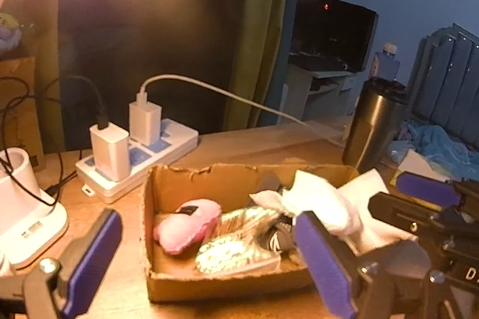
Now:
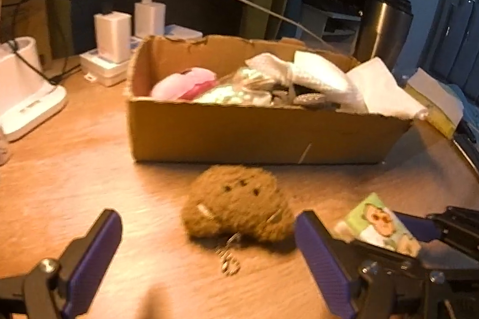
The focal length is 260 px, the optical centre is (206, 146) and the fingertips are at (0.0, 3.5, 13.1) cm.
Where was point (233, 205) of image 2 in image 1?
out of view
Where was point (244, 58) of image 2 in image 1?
[248, 190]
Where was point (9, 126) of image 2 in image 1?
[14, 253]
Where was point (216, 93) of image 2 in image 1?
[225, 247]
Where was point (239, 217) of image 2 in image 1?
out of view
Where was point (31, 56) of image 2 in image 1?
[27, 178]
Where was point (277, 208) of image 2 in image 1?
out of view
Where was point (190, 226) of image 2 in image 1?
out of view
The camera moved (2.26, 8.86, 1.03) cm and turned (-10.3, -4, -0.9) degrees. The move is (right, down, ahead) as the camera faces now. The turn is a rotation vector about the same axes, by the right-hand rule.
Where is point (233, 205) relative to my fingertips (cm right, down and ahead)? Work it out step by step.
Same point in image 1: out of view, so can't triangulate
Depth ≈ 15.8 cm
Right of the camera = (x - centre x) · depth / focal length = (233 - 206) · 15.8 / 260 = 1.6 cm
Down from the camera = (y - centre y) · depth / focal length = (205 - 146) · 15.8 / 260 = 3.6 cm
Offset = (right, down, depth) - fingertips = (1.6, 3.6, 15.8) - (0.0, 3.5, 13.1) = (1.6, 0.1, 2.7) cm
Would the fingertips close on that exact spot? no
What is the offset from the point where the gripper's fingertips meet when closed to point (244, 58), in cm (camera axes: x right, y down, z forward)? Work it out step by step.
Same point in image 1: (248, 190)
Lens distortion: small
Corrected for the turn = (248, 190) rotated by (10.3, 4, 0.9) degrees = (266, 144)
Disparity in y = 144 - 58 = 86 px
Pixels from centre = 144 - 146 = -2 px
Depth = (focal length · move down - pixels from centre · move ahead) / disparity = (260 · 8.86 - (-2) · 1.03) / 86 = (2303.6 - (-2.06)) / 86 = 2305.66 / 86 = 26.8 cm
Right of the camera ≈ 4.1 cm
Down from the camera ≈ -9.5 cm
Offset = (right, down, depth) - fingertips = (4.1, -9.5, 26.8) - (0.0, 3.5, 13.1) = (4.1, -13.0, 13.7) cm
Would the fingertips close on that exact spot? no
